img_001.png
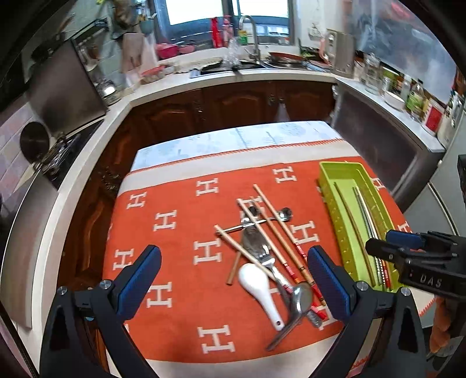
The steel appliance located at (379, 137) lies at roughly 562 mm from the camera.
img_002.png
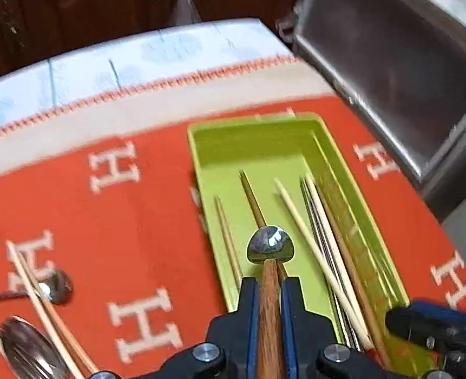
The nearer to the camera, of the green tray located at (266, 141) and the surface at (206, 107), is the green tray located at (266, 141).
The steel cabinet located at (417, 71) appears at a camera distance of 559 mm.
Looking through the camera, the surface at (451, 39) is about 455 mm away.
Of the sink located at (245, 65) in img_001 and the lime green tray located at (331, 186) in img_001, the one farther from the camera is the sink.
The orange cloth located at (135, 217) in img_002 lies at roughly 270 mm from the camera.
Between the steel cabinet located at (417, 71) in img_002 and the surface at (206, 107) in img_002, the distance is 465 mm.
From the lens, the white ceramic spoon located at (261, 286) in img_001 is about 236 mm away.
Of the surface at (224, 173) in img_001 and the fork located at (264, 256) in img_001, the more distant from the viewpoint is the surface at (224, 173) in img_001.
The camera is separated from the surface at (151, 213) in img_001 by 358 mm.
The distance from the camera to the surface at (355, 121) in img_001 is 687 mm.
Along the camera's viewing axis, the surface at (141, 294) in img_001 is 80 mm out.
